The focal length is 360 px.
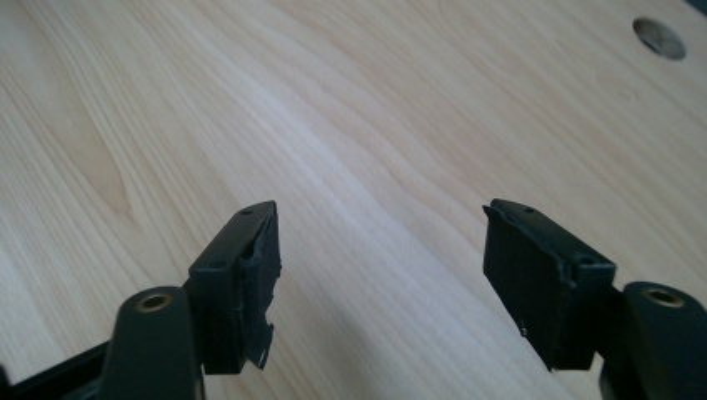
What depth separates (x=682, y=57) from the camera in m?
0.292

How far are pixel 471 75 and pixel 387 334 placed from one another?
0.545ft

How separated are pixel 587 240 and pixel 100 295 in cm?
22.4

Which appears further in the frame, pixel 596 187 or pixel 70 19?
pixel 596 187

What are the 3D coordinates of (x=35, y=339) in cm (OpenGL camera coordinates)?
(-10.7, -4.7, -12.2)

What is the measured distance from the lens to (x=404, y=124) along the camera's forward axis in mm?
198

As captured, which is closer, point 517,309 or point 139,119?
point 517,309

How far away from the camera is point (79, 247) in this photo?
0.447 feet

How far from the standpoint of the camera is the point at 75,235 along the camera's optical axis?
0.453 feet

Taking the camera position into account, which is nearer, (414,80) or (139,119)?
(139,119)

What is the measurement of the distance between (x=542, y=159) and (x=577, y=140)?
0.034m

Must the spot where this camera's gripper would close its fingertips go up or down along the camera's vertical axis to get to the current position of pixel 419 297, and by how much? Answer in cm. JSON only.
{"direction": "down", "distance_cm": 3.6}

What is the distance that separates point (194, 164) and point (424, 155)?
113 millimetres

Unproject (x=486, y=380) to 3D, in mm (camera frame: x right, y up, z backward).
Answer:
(55, -74, -148)

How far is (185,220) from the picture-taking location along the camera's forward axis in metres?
0.150

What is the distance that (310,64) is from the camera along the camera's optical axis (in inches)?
7.99

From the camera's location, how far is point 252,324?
2.93 inches

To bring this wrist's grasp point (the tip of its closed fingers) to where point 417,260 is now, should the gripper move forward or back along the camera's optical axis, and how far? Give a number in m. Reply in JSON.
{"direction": "forward", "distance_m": 0.052}

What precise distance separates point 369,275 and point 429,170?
0.216ft

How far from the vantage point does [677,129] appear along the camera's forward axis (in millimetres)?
249

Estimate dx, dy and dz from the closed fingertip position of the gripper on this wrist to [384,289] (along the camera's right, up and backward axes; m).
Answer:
(0.005, -0.032, -0.043)

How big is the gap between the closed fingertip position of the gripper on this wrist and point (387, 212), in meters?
0.060

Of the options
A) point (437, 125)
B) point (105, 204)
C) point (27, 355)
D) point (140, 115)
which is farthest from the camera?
point (437, 125)

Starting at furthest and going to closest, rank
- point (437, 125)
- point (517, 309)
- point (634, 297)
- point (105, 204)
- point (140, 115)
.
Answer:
point (437, 125) → point (140, 115) → point (105, 204) → point (517, 309) → point (634, 297)

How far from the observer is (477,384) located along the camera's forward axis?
14.6 centimetres

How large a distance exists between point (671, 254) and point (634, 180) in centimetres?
4.6

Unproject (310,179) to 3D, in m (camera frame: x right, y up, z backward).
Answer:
(-0.020, 0.010, -0.171)
